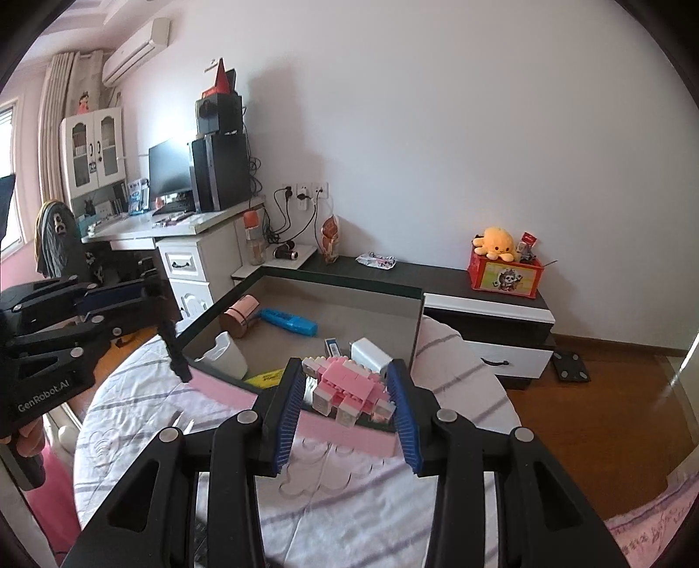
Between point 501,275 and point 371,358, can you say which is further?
point 501,275

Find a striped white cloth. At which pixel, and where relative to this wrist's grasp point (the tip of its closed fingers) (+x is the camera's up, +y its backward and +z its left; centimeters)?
(454, 375), offset (-5.8, -17.6, -13.5)

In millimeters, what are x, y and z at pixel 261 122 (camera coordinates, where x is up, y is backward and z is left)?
(927, -1145, 435)

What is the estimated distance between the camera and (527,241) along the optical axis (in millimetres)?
1066

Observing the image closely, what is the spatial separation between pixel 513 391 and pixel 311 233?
1314mm

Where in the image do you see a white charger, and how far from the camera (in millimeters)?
(369,354), 290 millimeters

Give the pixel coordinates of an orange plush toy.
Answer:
(493, 243)

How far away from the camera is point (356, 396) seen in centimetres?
9.6

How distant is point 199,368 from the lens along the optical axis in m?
0.26

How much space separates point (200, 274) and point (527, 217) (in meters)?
1.53

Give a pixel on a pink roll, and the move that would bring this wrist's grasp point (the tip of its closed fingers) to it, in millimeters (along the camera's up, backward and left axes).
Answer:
(238, 310), offset (21, -233, 151)

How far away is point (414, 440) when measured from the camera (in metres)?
0.07

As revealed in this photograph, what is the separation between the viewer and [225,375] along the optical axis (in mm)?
247

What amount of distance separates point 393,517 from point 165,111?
221.0 centimetres

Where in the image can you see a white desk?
[192,258]

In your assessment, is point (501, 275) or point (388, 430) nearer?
point (388, 430)

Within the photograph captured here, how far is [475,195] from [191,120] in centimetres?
170.1

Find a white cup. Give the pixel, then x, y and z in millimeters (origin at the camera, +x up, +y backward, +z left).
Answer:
[223,356], at (-65, -277, 137)

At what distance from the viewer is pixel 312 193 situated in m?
1.29

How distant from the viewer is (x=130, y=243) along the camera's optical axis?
1.07 m

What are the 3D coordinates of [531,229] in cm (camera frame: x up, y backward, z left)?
(34.3, -105.7, -91.3)

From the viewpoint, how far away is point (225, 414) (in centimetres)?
26.4

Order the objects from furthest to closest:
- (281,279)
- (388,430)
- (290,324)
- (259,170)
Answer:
1. (259,170)
2. (281,279)
3. (290,324)
4. (388,430)
